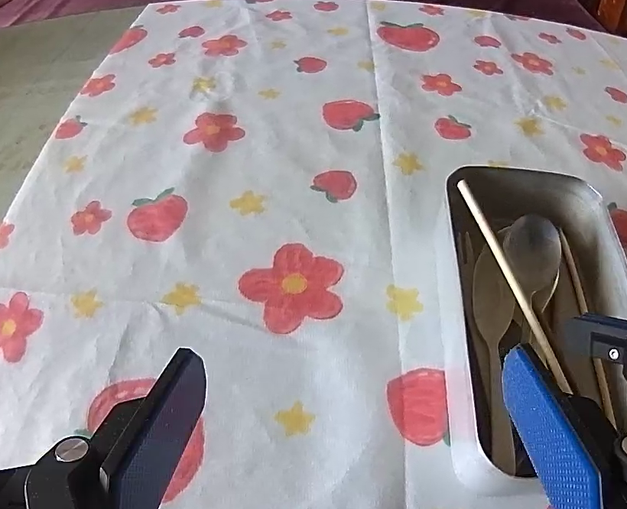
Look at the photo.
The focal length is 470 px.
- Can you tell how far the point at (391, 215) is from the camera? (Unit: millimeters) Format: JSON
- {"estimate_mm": 353}
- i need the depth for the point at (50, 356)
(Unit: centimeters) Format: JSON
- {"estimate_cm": 28.0}
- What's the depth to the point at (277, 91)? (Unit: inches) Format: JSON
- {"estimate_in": 18.0}
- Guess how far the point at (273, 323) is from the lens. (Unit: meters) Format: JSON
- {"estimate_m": 0.299}
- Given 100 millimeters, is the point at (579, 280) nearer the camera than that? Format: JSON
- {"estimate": false}
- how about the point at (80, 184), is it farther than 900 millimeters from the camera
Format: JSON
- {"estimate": false}
